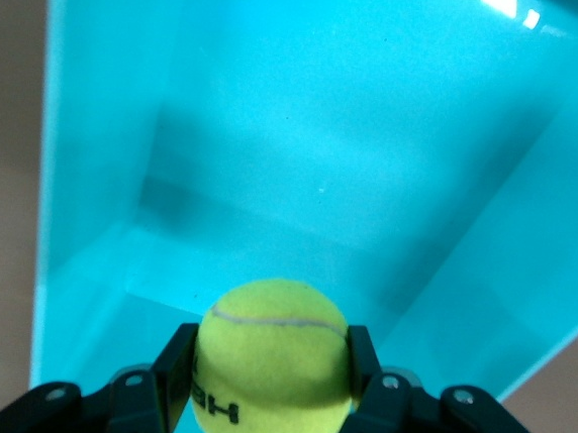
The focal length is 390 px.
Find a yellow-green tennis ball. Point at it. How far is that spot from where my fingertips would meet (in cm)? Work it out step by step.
Where the fingertips would meet: pixel (275, 343), depth ≈ 16.4 cm
Yellow-green tennis ball: pixel (271, 358), depth ≈ 12.9 cm
Forward = object depth - fingertip depth = 12.9 - 16.4 = -3.5 cm
Right of the fingertips ≈ 0.1 cm
Down from the fingertips ≈ -0.8 cm
Distance = √(forward² + right² + down²) = √((-3.5)² + 0.1² + (-0.8)²) = 3.6 cm
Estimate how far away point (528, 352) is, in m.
0.199
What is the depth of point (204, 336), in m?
0.138
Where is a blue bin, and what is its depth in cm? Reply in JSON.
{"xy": [390, 133], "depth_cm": 24.7}
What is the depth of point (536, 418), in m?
0.398
